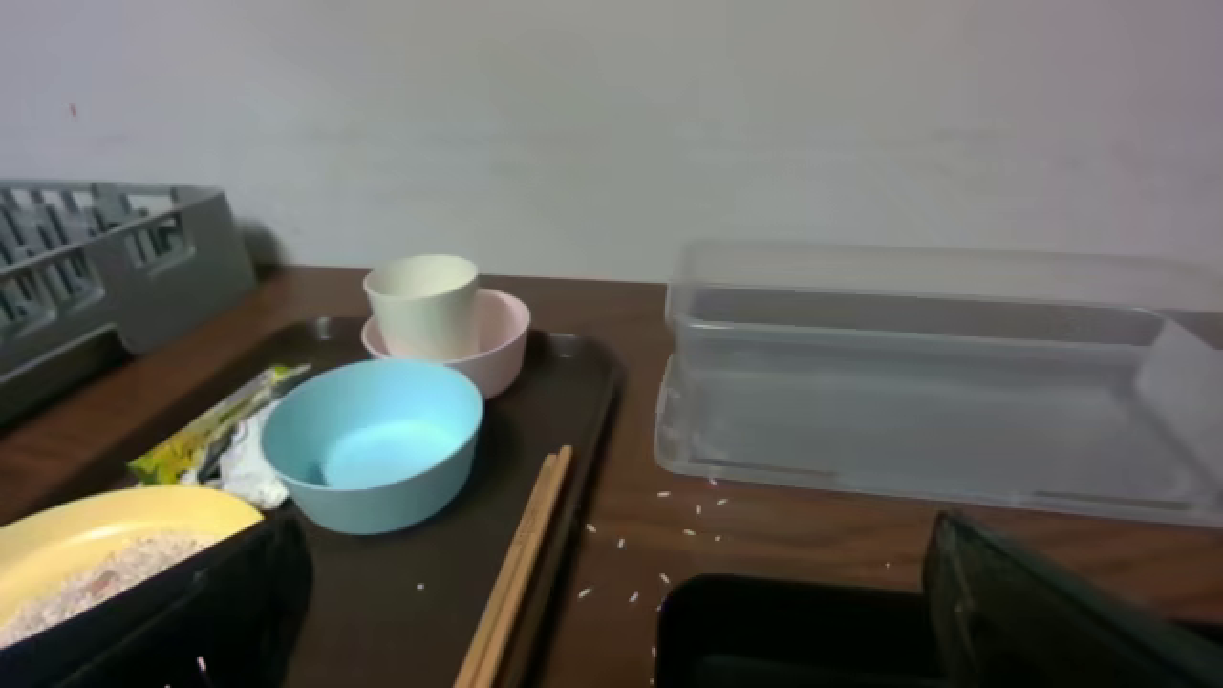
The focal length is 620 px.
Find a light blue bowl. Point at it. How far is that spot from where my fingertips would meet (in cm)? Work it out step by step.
Where the fingertips would meet: at (604, 569), depth ≈ 9.5 cm
Light blue bowl: at (371, 429), depth ≈ 38.8 cm
Forward = object depth − fingertip depth = 38.8 − 9.5 = 29.3 cm
Right of the fingertips ≈ -14.7 cm
Down from the fingertips ≈ 2.0 cm
Straight-line distance = √(forward² + right² + down²) = √(29.3² + (-14.7)² + 2.0²) = 32.8 cm
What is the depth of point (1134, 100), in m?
0.486
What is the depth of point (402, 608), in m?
0.291
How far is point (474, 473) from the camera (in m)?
0.376
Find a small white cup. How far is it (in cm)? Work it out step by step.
Location: (417, 314)
Opposite edges: (371, 307), (474, 307)
Size in the image = 474 − 371 = 103 px
True size ≈ 6.5 cm
Distance from the camera = focal length × true size / size in the image = 620 × 6.5 / 103 = 39.1 cm
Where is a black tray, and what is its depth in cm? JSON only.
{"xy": [388, 631], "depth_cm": 28.1}
